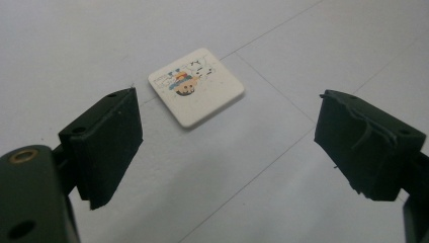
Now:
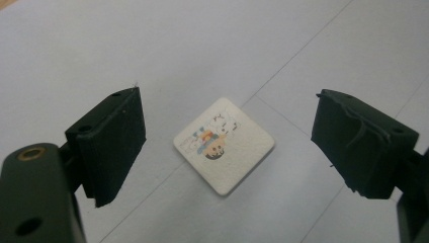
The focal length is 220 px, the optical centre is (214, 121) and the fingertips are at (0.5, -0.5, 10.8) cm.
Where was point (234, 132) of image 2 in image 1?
[208, 76]
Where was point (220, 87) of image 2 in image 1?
[203, 41]
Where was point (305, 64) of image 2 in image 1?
[286, 33]
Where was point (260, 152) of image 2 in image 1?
[229, 95]
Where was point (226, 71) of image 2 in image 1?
[211, 29]
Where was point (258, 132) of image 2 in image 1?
[230, 79]
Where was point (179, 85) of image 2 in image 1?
[165, 35]
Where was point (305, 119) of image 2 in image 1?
[278, 77]
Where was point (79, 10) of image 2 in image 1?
out of view
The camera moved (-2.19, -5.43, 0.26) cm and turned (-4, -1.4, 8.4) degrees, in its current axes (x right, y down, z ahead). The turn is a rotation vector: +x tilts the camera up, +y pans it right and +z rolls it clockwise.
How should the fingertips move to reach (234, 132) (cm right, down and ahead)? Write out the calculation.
Same point in image 1: (208, 76)
Lens distortion: small
With the camera's turn undone = (208, 76) rotated by (4, 1.4, -8.4) degrees = (206, 61)
Shift in y = 61 - 132 = -71 px
Pixels from centre = 61 - 121 = -60 px
Depth = (focal length · move down - pixels from centre · move ahead) / shift = (220 · (-5.43) - (-60) · 0.26) / (-71) = (-1194.6 - (-15.6)) / (-71) = -1179 / (-71) = 16.6 cm
Right of the camera = (x - centre x) · depth / focal length = (234 - 214) · 16.6 / 220 = 1.5 cm
Down from the camera = (y - centre y) · depth / focal length = (132 - 121) · 16.6 / 220 = 0.8 cm
Offset = (right, down, depth) - fingertips = (1.5, 0.8, 16.6) - (0.5, -0.5, 10.8) = (1.0, 1.3, 5.8) cm
Is that point where the fingertips would close? no
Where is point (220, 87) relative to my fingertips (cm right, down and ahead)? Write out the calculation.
Same point in image 1: (203, 41)
Lens distortion: small
With the camera's turn undone = (203, 41) rotated by (4, 1.4, -8.4) degrees = (195, 25)
Shift in y = 25 - 87 = -62 px
Pixels from centre = 25 - 121 = -96 px
Depth = (focal length · move down - pixels from centre · move ahead) / shift = (220 · (-5.43) - (-96) · 0.26) / (-62) = (-1194.6 - (-24.96)) / (-62) = -1169.64 / (-62) = 18.9 cm
Right of the camera = (x - centre x) · depth / focal length = (220 - 214) · 18.9 / 220 = 0.5 cm
Down from the camera = (y - centre y) · depth / focal length = (87 - 121) · 18.9 / 220 = -2.9 cm
Offset = (right, down, depth) - fingertips = (0.5, -2.9, 18.9) - (0.5, -0.5, 10.8) = (0.0, -2.4, 8.1) cm
Is that point where the fingertips would close? no
